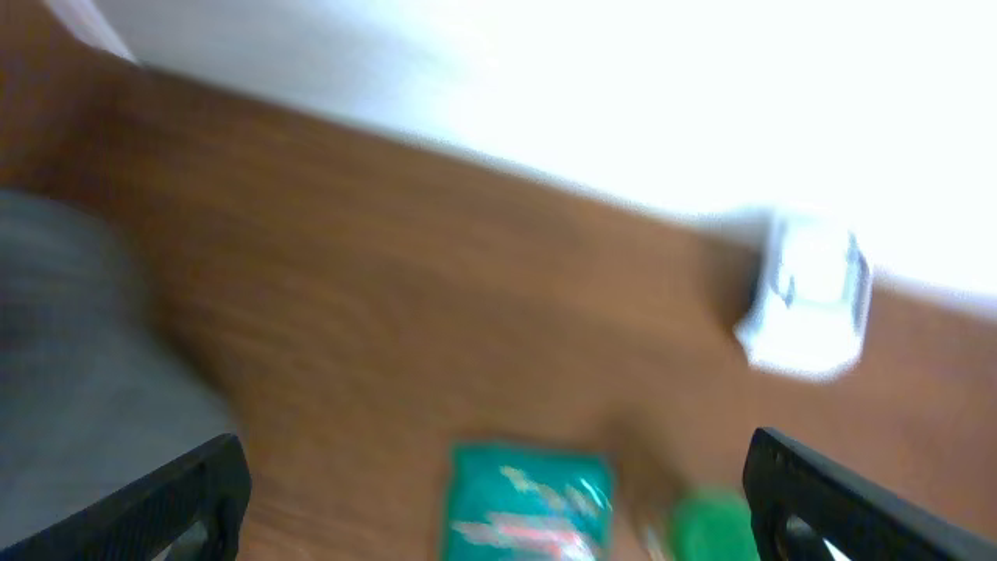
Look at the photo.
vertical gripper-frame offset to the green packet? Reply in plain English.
The TCP, moving up or down in the tool frame to center on the green packet, needs to go 0.278 m down.
